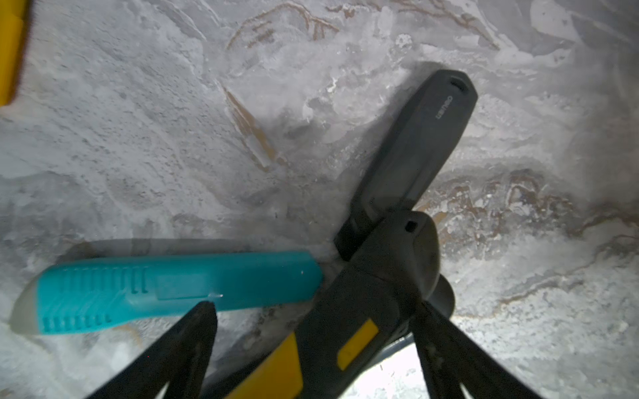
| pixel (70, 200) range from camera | 4.9 in. |
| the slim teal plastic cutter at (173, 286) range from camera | 4.4 in. |
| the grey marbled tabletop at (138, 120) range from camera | 5.0 in. |
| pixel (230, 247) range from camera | 4.9 in. |
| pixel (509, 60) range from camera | 5.1 in. |
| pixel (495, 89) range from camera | 5.0 in. |
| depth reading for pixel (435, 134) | 4.4 in. |
